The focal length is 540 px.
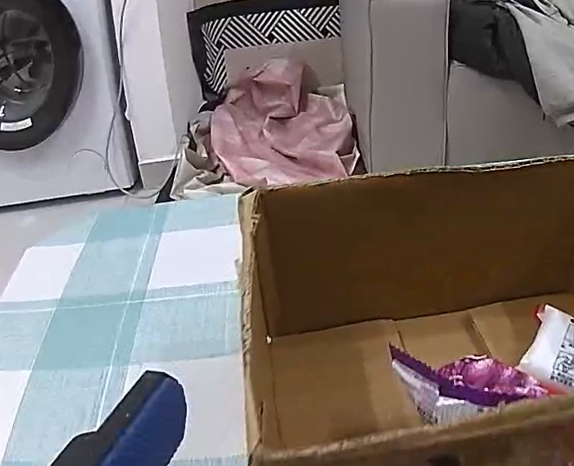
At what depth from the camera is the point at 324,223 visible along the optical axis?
287mm

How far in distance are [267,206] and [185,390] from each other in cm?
12.7

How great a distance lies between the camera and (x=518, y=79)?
117.9 centimetres

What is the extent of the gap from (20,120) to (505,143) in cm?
138.1

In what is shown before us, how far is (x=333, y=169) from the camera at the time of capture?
1.445 m

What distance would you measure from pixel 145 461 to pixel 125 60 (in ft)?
4.974

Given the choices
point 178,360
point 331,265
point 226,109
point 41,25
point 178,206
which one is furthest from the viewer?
point 226,109

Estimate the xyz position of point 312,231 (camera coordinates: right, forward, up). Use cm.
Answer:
(1.4, 29.0, 0.1)

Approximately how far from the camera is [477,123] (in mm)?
1272

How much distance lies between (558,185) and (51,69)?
150.3 centimetres

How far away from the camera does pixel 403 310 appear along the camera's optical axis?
323mm

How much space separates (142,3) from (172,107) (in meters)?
0.334

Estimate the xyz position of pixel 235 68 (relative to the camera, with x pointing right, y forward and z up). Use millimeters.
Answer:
(-219, 2020, 634)

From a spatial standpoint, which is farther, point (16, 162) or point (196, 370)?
point (16, 162)

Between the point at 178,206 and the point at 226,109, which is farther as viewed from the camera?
the point at 226,109

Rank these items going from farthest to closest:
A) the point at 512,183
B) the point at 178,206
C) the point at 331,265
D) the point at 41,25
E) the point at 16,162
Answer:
the point at 16,162 > the point at 41,25 > the point at 178,206 > the point at 331,265 > the point at 512,183

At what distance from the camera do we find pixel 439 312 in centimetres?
32.5

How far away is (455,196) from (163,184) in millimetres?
1302

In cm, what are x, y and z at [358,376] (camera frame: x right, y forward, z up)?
(3.9, 29.9, -8.3)

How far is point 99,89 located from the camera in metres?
1.445

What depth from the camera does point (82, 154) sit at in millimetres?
1543

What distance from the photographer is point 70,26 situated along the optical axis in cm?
131.0

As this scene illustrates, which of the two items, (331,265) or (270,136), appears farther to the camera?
(270,136)
